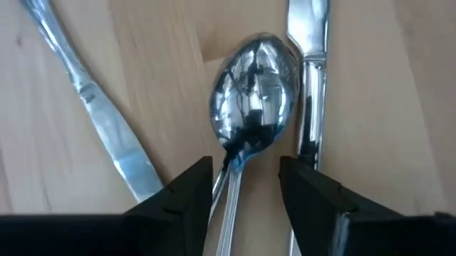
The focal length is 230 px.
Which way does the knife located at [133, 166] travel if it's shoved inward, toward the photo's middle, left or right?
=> right
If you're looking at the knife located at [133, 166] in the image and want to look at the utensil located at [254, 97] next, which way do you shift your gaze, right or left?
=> right
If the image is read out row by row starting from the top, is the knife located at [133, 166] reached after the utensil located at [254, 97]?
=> yes
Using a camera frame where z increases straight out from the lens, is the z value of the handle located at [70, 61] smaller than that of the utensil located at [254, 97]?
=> no
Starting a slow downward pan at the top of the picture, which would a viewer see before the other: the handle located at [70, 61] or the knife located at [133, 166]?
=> the handle
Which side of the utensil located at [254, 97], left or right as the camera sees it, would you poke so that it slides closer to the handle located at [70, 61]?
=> right
